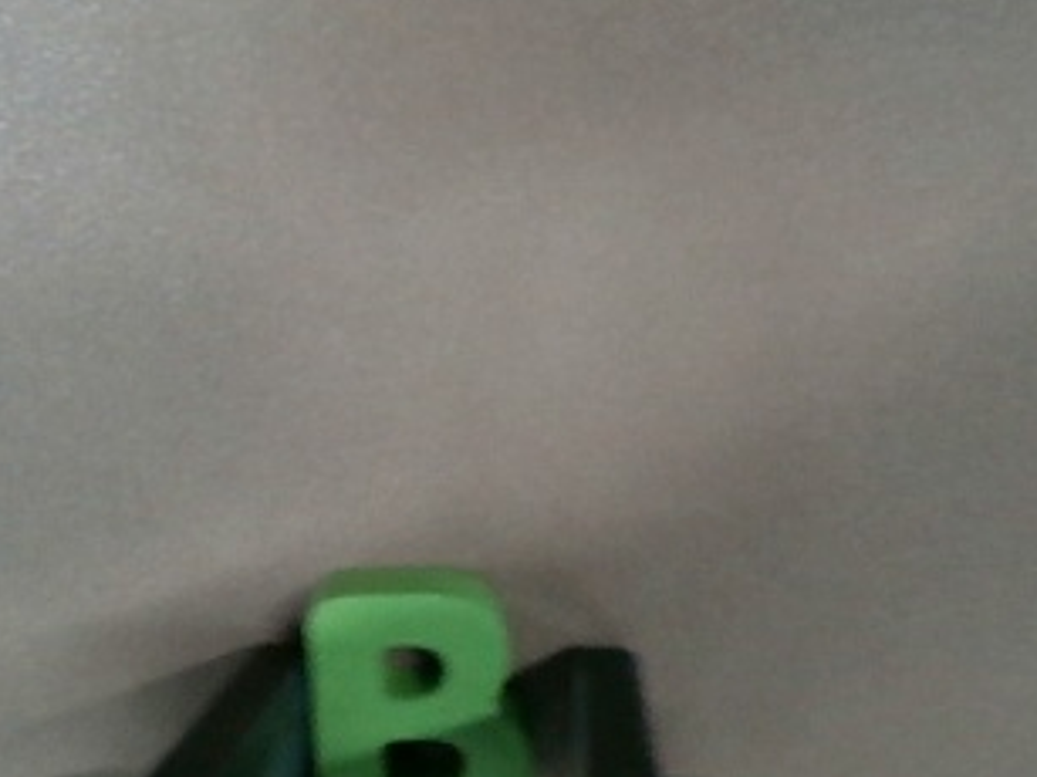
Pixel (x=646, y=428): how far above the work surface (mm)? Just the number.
0

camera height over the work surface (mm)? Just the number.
142

